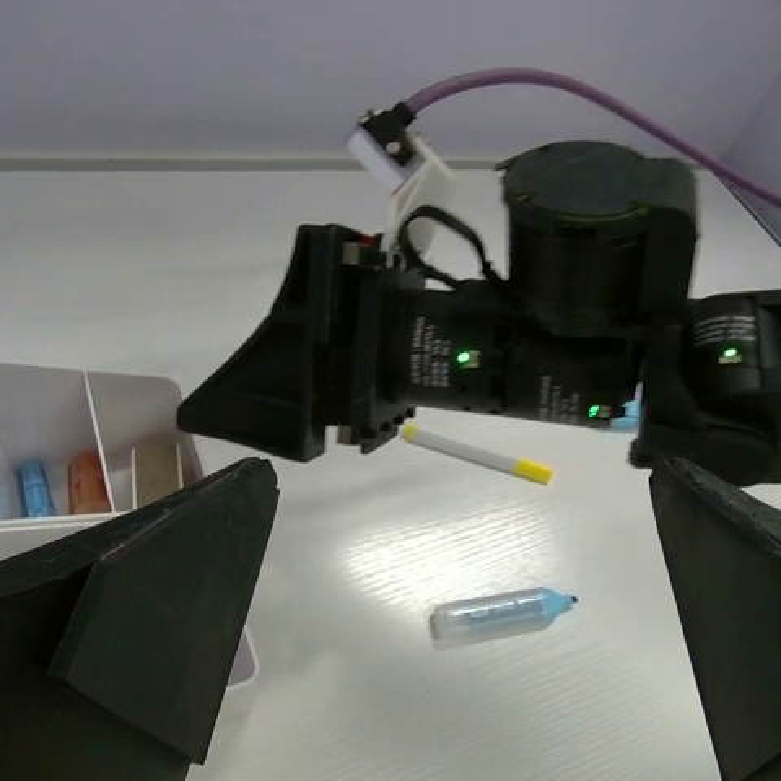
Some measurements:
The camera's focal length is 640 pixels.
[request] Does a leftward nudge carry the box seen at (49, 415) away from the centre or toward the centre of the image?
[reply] Away from the centre.
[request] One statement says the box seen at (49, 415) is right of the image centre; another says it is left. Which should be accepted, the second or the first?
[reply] The second.
